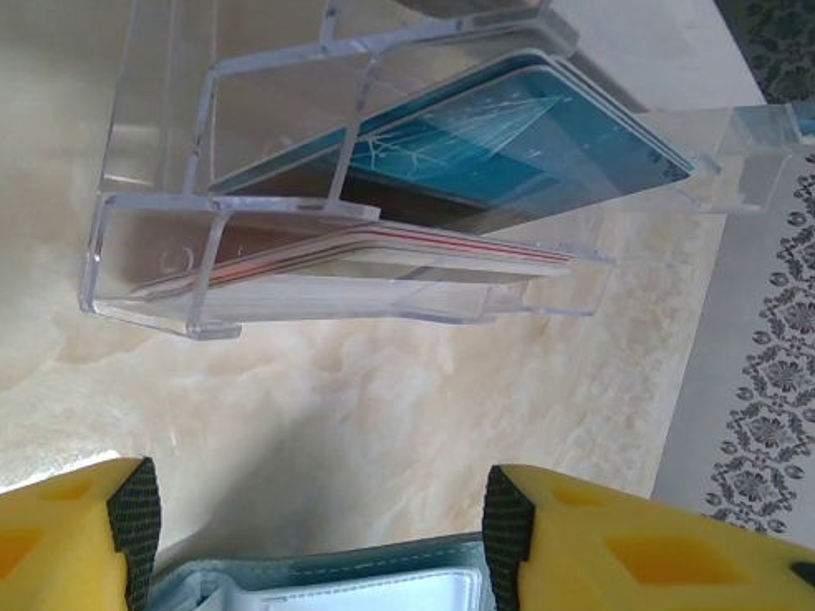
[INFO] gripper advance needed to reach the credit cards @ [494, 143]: 2.4 centimetres
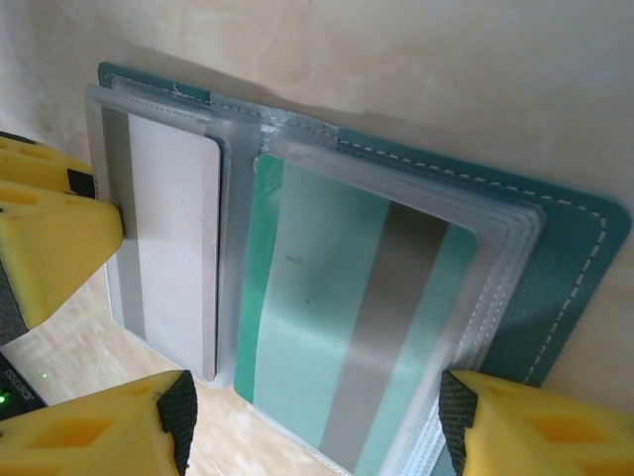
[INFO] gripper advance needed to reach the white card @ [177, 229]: 3.9 centimetres
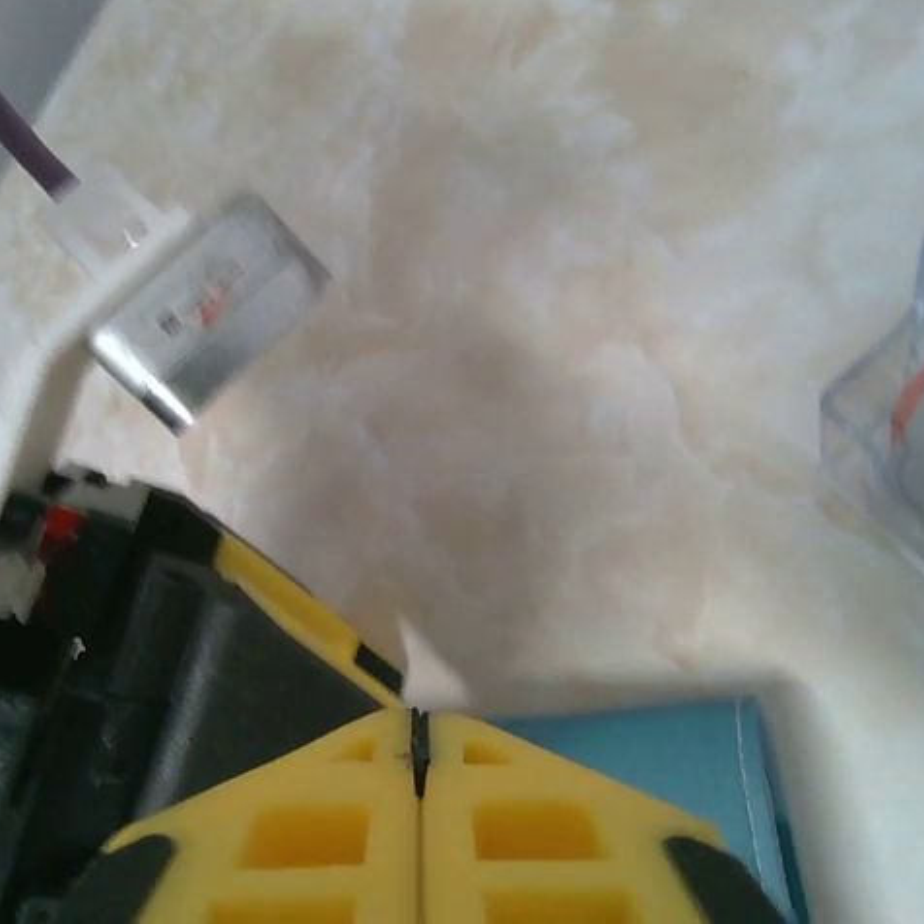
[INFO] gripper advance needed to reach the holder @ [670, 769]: 3.6 centimetres
